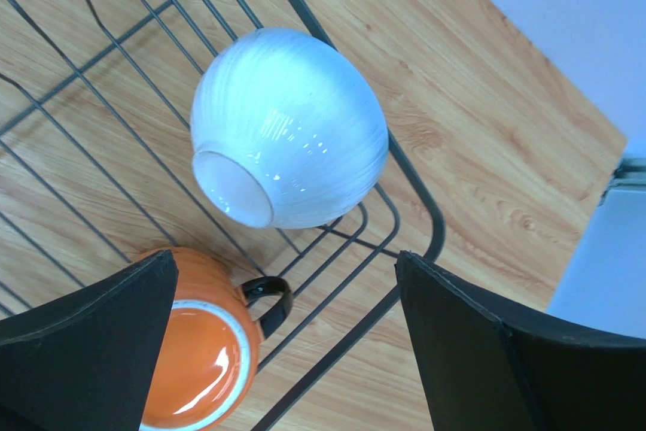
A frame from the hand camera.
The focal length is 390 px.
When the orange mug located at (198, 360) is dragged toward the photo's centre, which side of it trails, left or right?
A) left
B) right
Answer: A)
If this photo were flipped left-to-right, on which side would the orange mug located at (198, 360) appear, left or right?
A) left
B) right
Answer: B)
